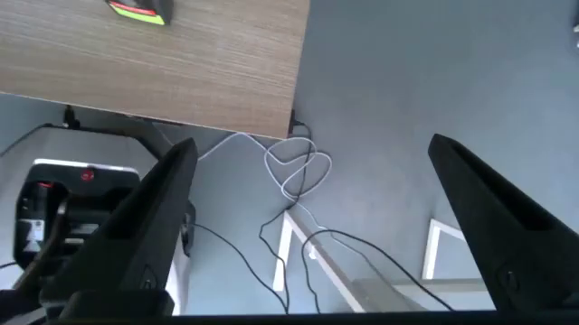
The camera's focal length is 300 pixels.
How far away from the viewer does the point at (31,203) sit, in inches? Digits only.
32.9
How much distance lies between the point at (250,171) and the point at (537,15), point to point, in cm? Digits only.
155.7
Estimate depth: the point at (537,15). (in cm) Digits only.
140.6
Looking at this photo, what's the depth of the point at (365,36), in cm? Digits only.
120.5
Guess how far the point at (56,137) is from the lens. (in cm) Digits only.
80.5
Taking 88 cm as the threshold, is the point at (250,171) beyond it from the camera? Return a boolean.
True
